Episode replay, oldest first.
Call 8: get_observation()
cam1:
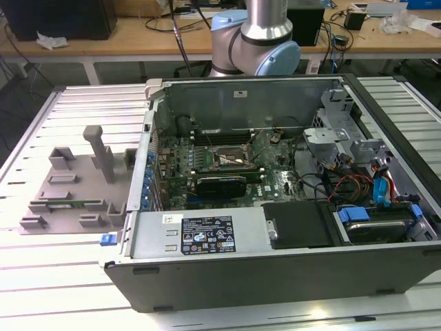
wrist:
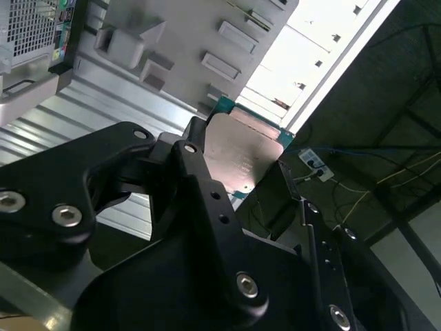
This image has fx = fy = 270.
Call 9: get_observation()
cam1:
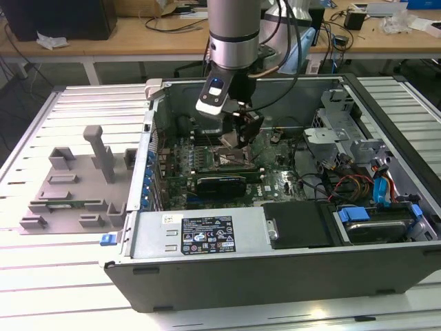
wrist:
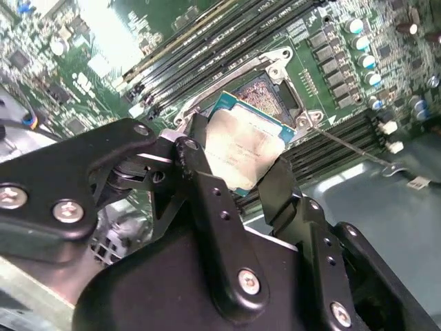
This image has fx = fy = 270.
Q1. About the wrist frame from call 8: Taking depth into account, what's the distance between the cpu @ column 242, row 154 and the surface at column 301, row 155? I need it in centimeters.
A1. ~134.2cm

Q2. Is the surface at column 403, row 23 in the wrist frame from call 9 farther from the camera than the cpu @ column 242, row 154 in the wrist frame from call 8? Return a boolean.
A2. true

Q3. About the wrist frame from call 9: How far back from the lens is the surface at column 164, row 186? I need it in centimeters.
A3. ~11.1cm

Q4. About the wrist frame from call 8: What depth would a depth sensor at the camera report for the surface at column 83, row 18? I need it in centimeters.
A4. ~36.5cm

